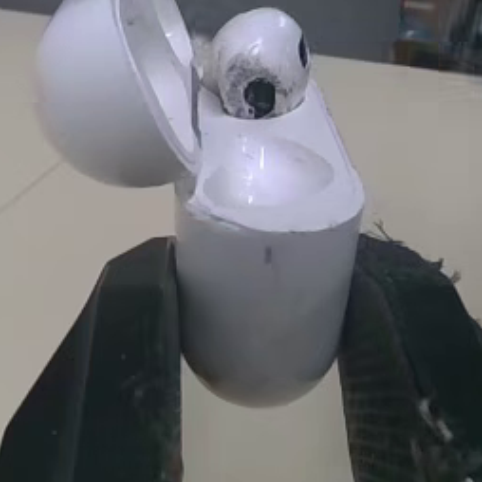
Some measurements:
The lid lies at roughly 7.3 cm from the camera.
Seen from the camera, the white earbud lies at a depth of 8.4 cm.
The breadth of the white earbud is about 1.3 cm.
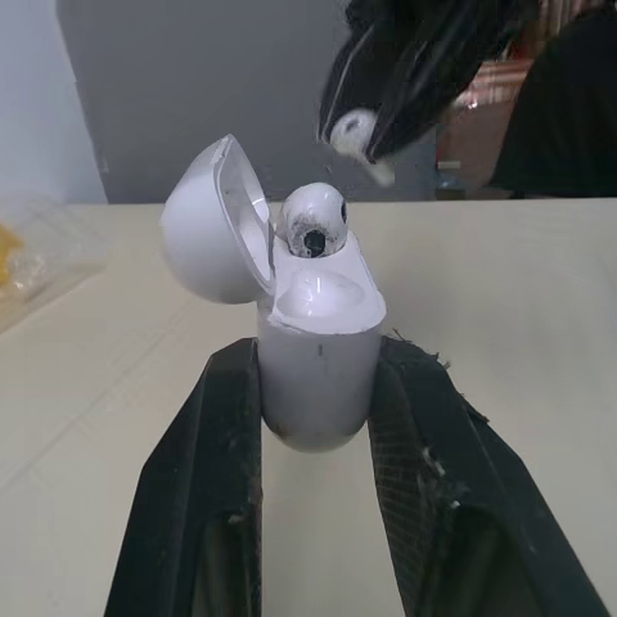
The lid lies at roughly 7.4 cm from the camera.
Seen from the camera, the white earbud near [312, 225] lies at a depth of 8.6 cm.
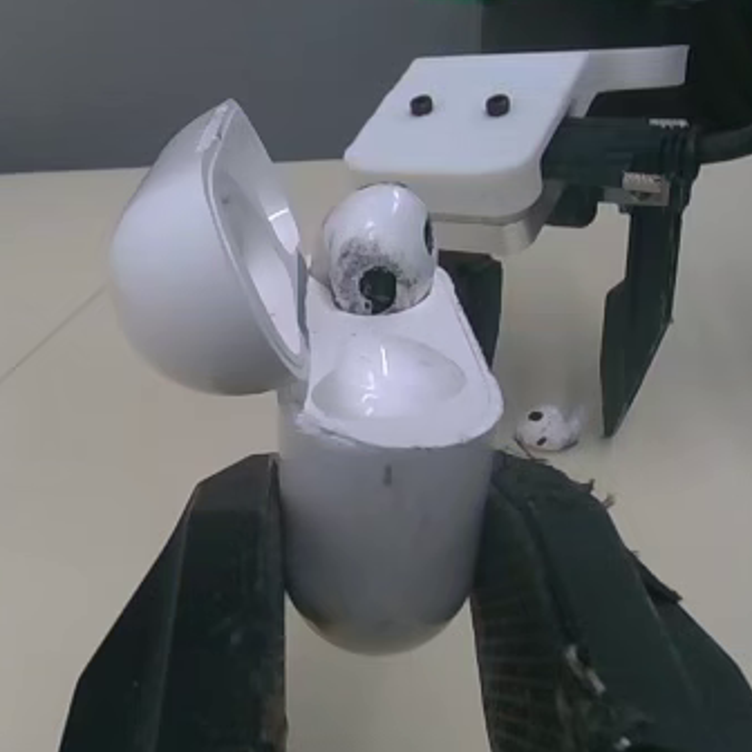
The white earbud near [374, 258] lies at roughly 8.5 cm from the camera.
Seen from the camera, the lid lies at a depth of 7.3 cm.
